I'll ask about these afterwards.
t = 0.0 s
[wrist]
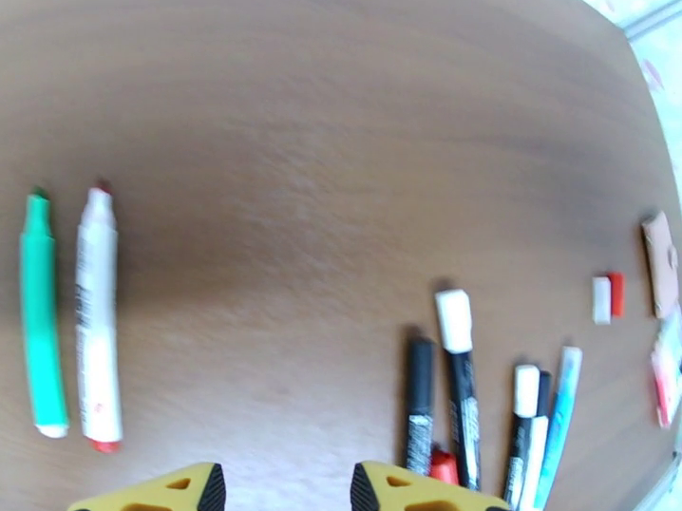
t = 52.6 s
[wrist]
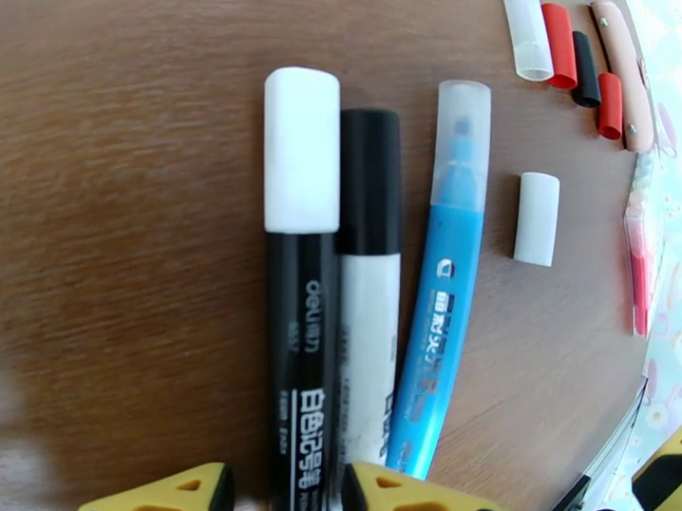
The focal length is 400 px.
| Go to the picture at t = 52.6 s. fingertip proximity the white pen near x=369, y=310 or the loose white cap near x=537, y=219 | The white pen. |
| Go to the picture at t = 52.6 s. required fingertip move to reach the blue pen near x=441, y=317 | 3.6 centimeters right, then 3.0 centimeters up, then 2.4 centimeters forward. |
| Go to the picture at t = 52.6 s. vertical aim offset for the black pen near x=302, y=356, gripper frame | 3.5 centimeters up. |
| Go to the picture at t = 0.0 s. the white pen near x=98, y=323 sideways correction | 9.0 centimeters left. |
